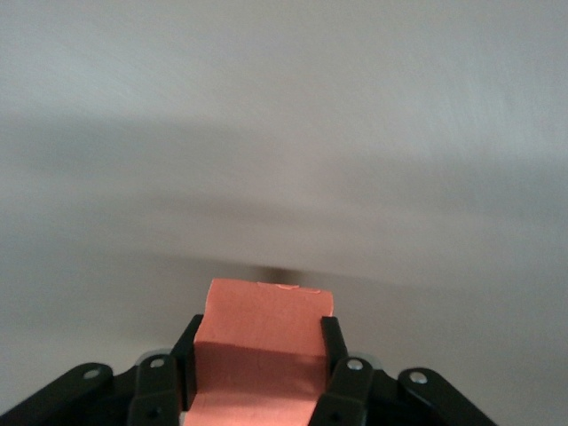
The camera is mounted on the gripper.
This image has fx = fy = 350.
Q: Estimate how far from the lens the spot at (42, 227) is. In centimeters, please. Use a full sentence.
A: The camera sees the spot at (42, 227) at a depth of 21.4 cm.
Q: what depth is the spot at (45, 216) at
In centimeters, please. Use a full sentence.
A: The camera sees the spot at (45, 216) at a depth of 21.2 cm.
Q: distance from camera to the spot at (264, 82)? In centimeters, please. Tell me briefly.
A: The depth at the spot at (264, 82) is 18.6 cm.
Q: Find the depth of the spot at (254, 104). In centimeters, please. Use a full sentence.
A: The range from the camera to the spot at (254, 104) is 18.9 cm.
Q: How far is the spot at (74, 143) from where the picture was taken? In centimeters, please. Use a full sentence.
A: Along the camera's viewing axis, the spot at (74, 143) is 20.0 cm out.
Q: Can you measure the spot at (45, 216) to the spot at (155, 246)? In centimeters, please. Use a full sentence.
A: Measured in 3D, the distance from the spot at (45, 216) to the spot at (155, 246) is 7.1 cm.
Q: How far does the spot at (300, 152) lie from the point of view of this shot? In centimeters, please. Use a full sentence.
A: Along the camera's viewing axis, the spot at (300, 152) is 19.4 cm out.
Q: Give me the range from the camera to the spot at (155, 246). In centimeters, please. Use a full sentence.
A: The estimated depth of the spot at (155, 246) from the camera is 21.3 cm.
